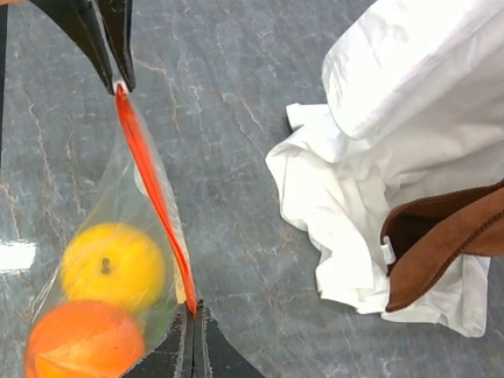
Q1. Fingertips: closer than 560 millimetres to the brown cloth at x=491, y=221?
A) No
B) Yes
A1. B

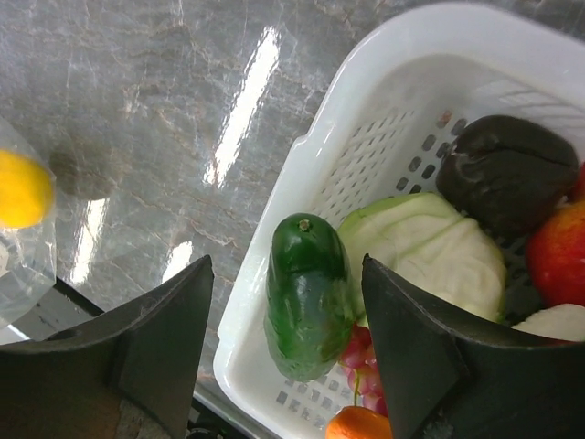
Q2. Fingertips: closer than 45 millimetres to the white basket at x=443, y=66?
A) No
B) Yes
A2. A

